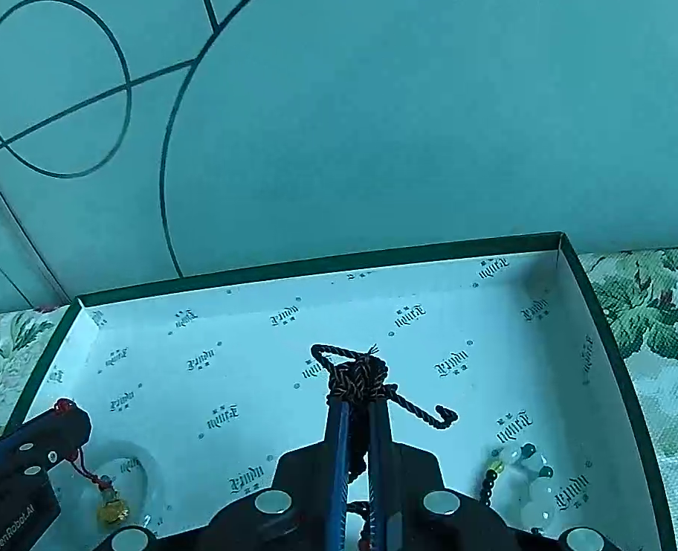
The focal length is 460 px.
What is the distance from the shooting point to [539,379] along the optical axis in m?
0.207

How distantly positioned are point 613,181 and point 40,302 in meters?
0.544

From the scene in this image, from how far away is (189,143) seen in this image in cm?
29.2

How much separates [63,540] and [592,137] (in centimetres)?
39.9

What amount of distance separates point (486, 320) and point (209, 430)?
0.163 metres

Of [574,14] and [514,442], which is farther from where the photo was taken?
[574,14]

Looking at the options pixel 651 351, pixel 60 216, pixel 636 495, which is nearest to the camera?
pixel 636 495

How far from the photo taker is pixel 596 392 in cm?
18.4

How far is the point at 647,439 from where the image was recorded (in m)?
0.138

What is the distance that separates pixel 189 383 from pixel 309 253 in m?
0.134

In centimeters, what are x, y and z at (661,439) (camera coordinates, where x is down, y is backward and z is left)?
(7.5, -16.5, -15.0)

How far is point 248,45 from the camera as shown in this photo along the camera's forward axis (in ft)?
0.805

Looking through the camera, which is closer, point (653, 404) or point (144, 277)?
point (653, 404)

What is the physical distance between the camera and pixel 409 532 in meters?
0.068

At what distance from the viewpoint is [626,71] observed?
22.2 cm

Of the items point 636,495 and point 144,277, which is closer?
point 636,495

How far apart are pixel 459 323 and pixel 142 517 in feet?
0.649

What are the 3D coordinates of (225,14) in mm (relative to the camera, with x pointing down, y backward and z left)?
(-153, -232, 67)

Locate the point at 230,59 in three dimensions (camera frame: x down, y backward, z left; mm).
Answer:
(-131, -251, 66)

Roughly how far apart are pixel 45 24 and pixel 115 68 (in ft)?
0.224

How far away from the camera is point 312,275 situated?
0.870ft

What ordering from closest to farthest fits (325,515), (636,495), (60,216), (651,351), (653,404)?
(325,515)
(636,495)
(653,404)
(651,351)
(60,216)

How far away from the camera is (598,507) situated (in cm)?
15.1
